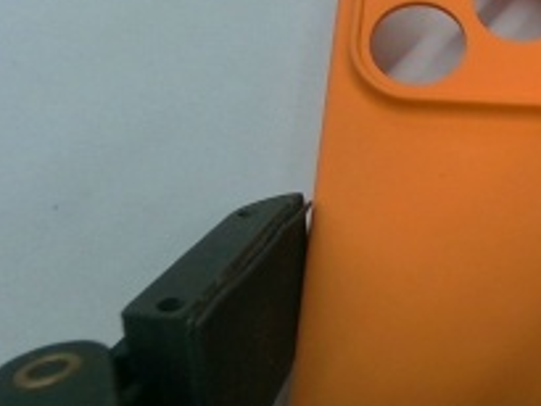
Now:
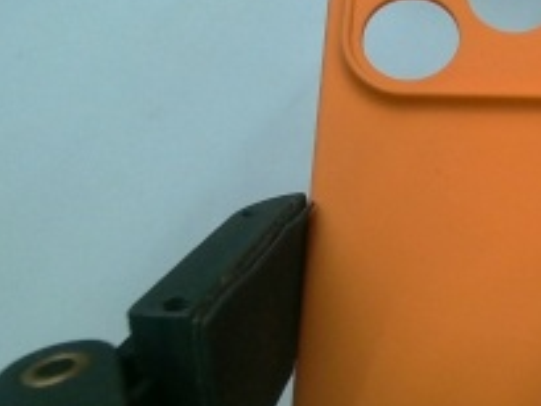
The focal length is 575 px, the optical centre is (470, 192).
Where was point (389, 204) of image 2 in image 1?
moved
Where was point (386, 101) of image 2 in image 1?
moved
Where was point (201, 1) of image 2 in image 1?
out of view
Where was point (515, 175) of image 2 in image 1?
moved
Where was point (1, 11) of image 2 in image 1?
out of view
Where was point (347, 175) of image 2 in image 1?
moved
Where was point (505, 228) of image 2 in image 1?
moved
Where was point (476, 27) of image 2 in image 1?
moved
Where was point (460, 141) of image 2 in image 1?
moved
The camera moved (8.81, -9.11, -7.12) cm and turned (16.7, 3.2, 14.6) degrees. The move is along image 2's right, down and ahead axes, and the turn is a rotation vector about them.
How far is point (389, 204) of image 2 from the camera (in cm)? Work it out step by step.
Match in image 1: it moved, so can't triangulate
Estimated depth ≈ 8.6 cm
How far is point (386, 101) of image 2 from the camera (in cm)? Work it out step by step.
Match in image 1: it moved, so can't triangulate
Estimated depth ≈ 9.0 cm
